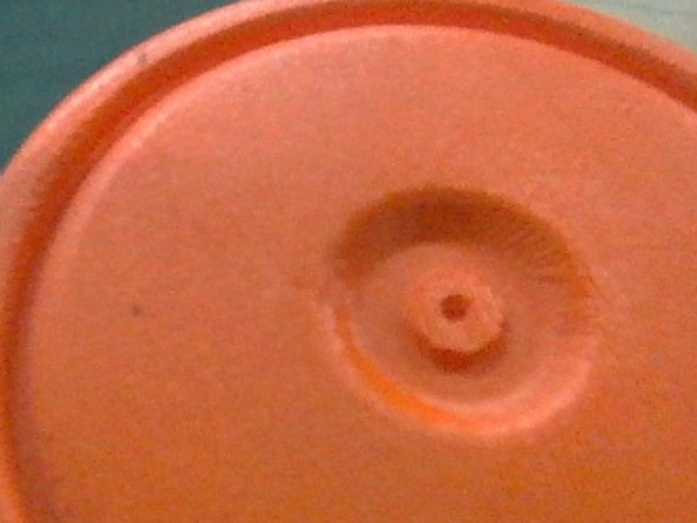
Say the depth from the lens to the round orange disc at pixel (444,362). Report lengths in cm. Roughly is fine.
7 cm, roughly.
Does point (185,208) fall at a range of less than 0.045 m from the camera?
Nope.
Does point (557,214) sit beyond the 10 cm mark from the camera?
Nope.
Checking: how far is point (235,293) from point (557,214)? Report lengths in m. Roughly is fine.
Around 0.03 m, point to point.
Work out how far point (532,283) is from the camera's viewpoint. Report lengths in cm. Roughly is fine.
Approximately 8 cm.
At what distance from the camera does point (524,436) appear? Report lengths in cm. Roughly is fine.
The camera is 7 cm from point (524,436).
